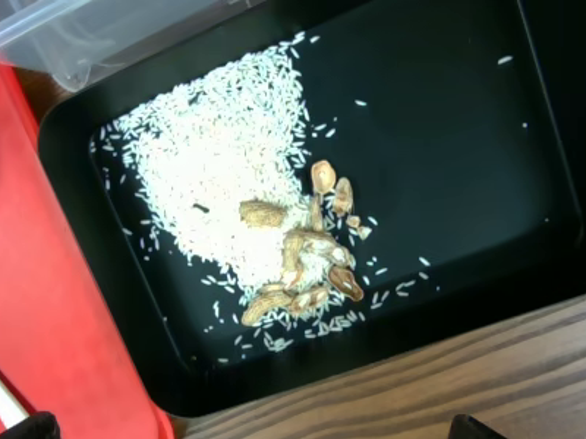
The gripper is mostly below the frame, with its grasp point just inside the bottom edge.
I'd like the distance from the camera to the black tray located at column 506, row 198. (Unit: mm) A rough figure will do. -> 259
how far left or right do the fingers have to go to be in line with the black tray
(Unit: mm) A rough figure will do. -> 138 right
